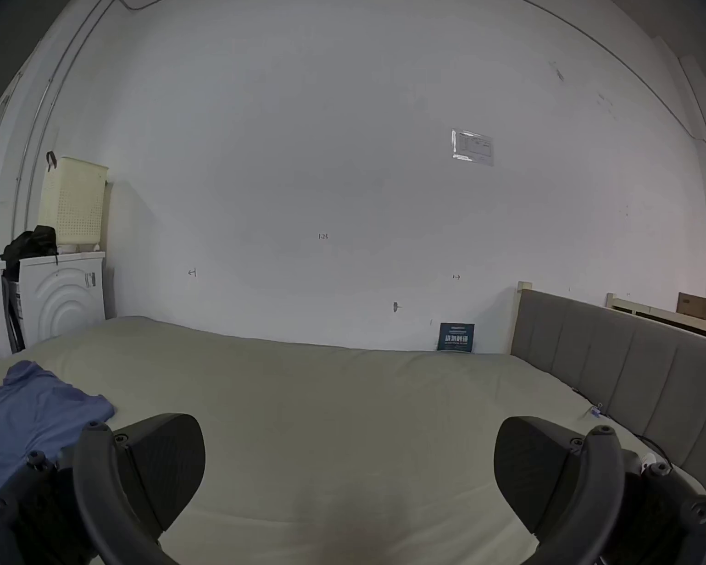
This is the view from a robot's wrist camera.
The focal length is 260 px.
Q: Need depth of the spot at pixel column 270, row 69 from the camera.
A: That's 100.6 centimeters.
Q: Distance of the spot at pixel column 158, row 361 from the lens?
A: Looks like 69.1 centimeters.
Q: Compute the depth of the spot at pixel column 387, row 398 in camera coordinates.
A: Around 67.1 centimeters.
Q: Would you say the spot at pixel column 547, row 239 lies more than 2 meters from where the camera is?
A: No.
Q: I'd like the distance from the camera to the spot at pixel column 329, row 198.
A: Close to 108.8 centimeters.
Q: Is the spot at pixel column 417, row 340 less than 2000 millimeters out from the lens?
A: Yes.
